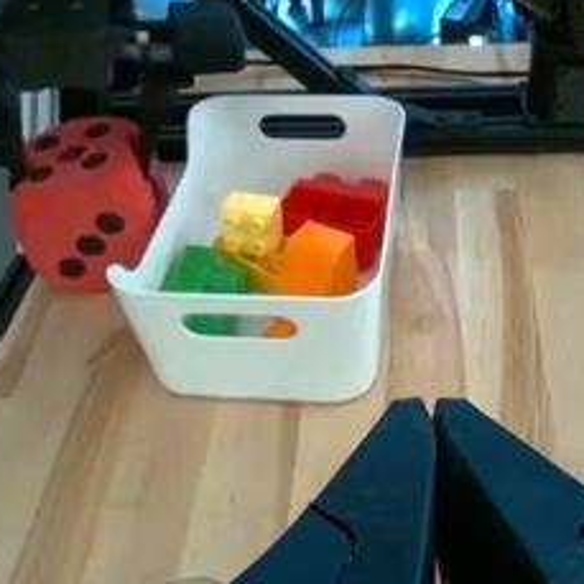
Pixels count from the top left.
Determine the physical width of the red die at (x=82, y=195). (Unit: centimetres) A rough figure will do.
Somewhere near 9 centimeters.
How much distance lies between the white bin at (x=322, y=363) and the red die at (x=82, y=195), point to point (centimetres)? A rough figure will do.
It comes to 17 centimeters.
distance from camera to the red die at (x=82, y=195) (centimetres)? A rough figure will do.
47 centimeters from the camera.
